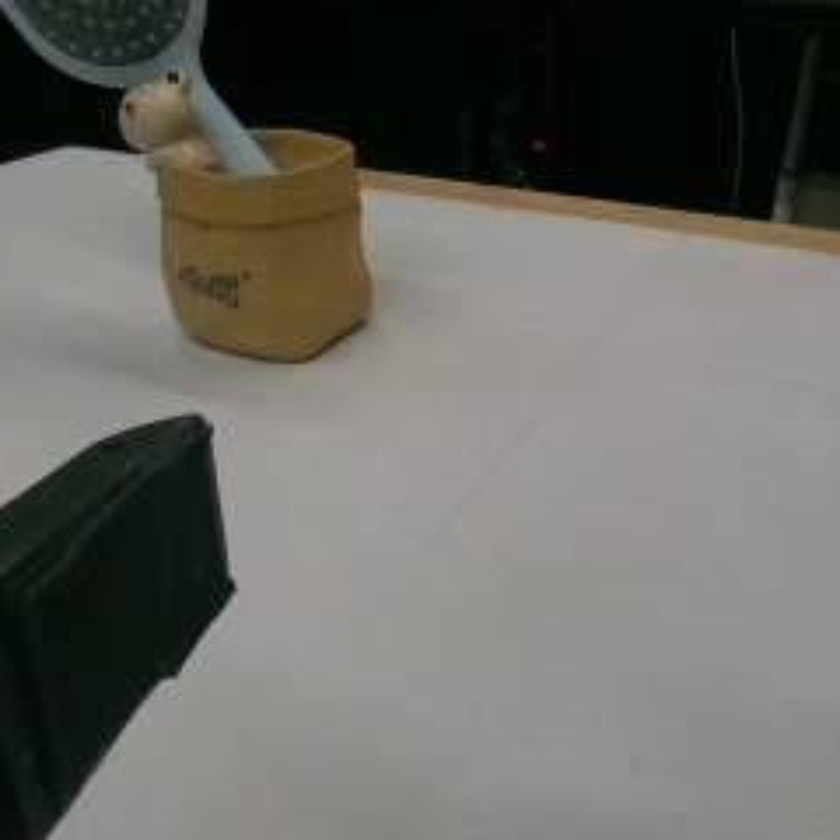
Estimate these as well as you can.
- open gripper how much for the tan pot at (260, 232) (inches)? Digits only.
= 3
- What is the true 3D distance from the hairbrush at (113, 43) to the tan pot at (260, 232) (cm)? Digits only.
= 9
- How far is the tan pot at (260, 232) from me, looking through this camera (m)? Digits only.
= 0.28
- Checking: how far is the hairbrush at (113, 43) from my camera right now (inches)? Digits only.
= 11
